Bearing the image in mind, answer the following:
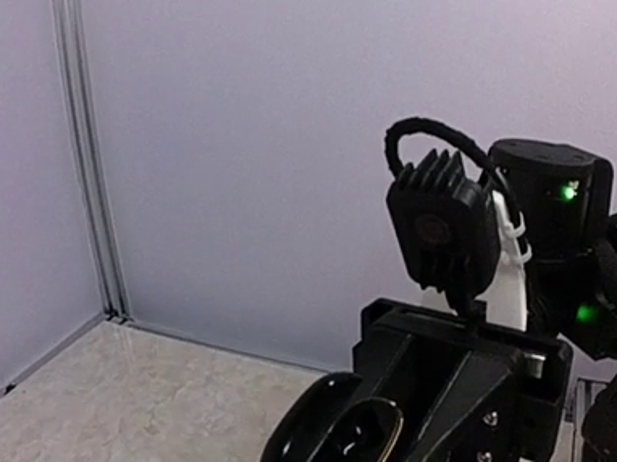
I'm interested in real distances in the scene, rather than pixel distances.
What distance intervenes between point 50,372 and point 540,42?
2.475 ft

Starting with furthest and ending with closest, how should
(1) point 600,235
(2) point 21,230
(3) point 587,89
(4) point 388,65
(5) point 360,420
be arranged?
(2) point 21,230
(4) point 388,65
(3) point 587,89
(1) point 600,235
(5) point 360,420

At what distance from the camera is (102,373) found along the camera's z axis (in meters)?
0.734

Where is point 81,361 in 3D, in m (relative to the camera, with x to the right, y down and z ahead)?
(-0.328, 0.186, 0.767)

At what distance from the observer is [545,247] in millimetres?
292

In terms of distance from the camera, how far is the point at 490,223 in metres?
0.198

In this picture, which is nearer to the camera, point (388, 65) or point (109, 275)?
point (388, 65)

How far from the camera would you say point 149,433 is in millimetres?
621

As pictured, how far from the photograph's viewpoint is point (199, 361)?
0.759m

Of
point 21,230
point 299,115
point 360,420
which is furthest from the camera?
point 21,230

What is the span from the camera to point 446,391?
0.661ft

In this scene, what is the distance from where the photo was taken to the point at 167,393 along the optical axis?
69.5 centimetres

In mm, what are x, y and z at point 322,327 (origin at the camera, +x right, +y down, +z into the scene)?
(19, 134, 793)

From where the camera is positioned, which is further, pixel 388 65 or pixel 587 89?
pixel 388 65

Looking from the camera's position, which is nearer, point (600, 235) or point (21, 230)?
point (600, 235)

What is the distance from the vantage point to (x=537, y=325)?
0.800 feet

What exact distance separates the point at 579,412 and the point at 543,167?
0.466m

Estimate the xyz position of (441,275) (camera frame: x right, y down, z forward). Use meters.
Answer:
(0.051, 0.017, 0.215)

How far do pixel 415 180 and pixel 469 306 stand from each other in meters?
0.069

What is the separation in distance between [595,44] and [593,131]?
0.094 m

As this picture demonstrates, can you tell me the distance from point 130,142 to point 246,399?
1.348 ft

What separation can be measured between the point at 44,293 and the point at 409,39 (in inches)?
24.67

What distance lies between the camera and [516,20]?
55.3cm
